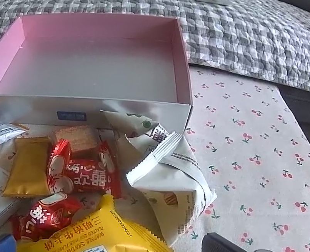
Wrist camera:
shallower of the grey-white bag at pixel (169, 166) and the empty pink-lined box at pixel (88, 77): the grey-white bag
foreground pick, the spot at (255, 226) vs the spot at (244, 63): the spot at (255, 226)
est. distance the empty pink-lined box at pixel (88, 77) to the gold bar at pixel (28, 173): 179 mm
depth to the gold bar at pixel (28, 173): 228 mm
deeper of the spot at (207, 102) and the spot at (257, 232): the spot at (207, 102)
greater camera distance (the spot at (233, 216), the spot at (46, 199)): the spot at (233, 216)
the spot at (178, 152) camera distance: 235 mm
